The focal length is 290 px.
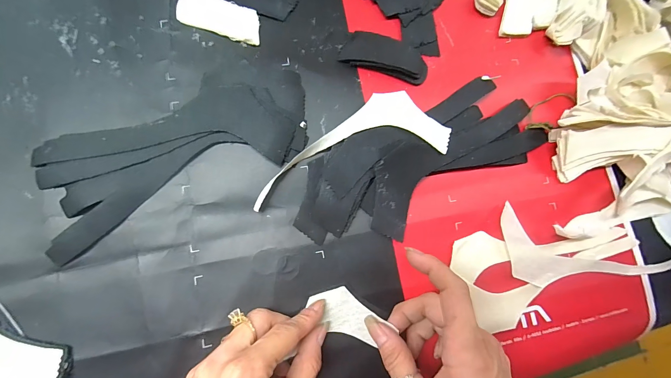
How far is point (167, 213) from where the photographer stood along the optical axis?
8.95 inches

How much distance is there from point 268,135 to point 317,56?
8.7cm

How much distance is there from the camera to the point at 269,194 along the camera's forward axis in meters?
0.238

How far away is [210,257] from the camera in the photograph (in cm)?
22.8

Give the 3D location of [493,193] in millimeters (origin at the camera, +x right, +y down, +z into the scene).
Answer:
(142, 4, 261)

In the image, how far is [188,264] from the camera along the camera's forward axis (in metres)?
0.224

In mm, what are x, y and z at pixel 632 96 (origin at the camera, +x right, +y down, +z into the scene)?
(270, -84, 264)

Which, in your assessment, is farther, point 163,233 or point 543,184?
point 543,184

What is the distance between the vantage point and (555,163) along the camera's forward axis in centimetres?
26.8

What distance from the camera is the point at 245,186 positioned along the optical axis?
236 millimetres

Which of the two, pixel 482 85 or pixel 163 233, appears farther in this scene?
pixel 482 85

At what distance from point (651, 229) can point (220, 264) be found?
1.293ft

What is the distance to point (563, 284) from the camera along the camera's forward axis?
253 mm

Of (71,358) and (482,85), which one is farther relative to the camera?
(482,85)

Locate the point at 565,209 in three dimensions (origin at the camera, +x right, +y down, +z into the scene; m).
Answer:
(0.213, 0.019, 0.269)

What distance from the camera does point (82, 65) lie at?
0.230 metres

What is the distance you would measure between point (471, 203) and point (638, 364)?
1431mm

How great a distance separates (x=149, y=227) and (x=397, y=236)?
0.196 metres

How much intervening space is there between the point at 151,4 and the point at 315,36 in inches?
5.51

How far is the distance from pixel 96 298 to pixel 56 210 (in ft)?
0.234

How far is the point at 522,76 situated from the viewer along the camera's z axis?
280 millimetres
